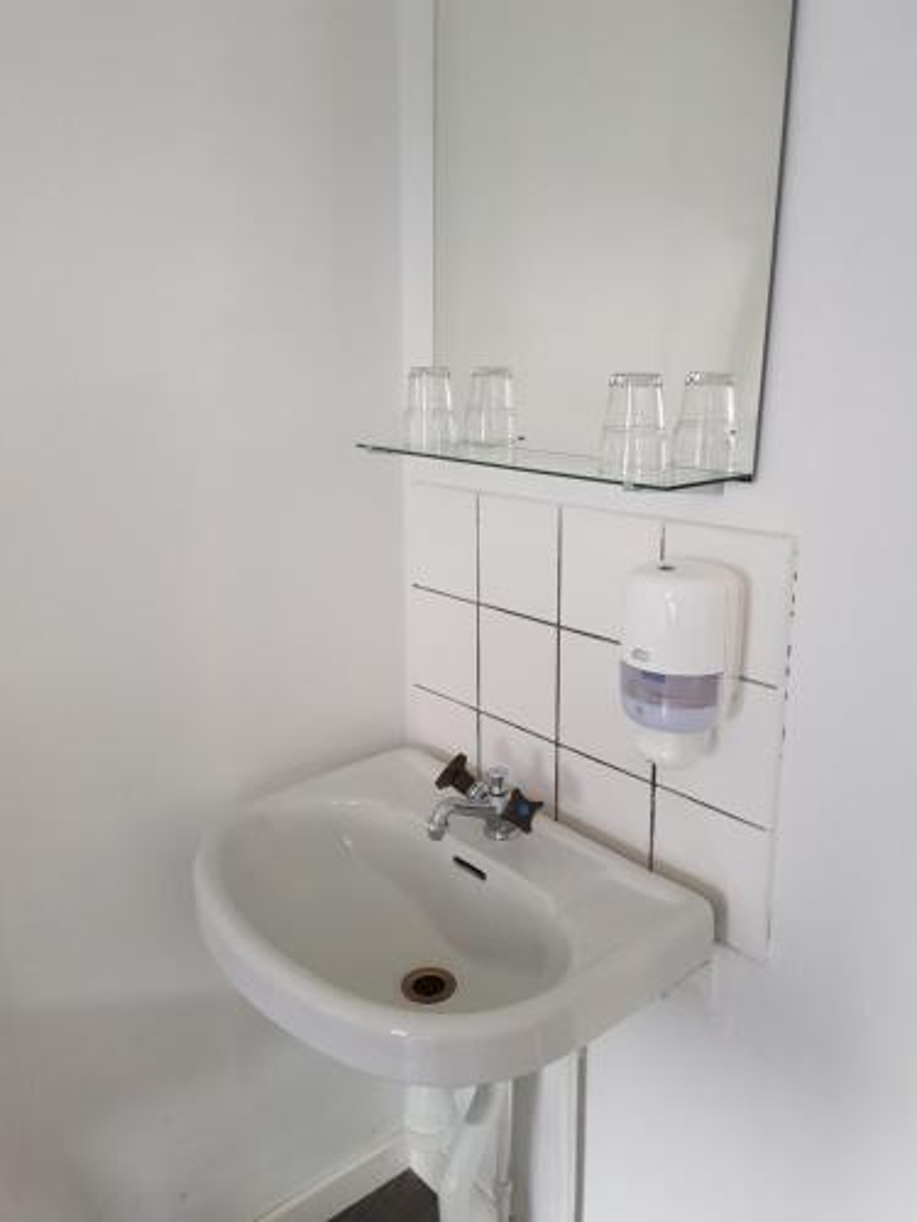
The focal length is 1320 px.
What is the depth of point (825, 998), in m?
1.309
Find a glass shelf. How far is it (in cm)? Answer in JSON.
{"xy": [558, 468], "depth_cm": 140.9}
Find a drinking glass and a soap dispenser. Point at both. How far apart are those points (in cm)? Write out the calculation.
Drinking glass: pixel (634, 428), depth ≈ 134.6 cm
Soap dispenser: pixel (681, 656), depth ≈ 127.8 cm
Gap across the image ≈ 23.2 cm
Depth gap = 134.6 - 127.8 = 6.8 cm
Total distance = sqrt(gap across the image^2 + depth gap^2) = sqrt(23.2^2 + 6.8^2) = 24.2 cm
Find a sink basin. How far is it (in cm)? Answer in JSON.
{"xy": [436, 929], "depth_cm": 154.3}
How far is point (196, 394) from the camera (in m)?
1.488
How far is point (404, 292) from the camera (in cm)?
163.9
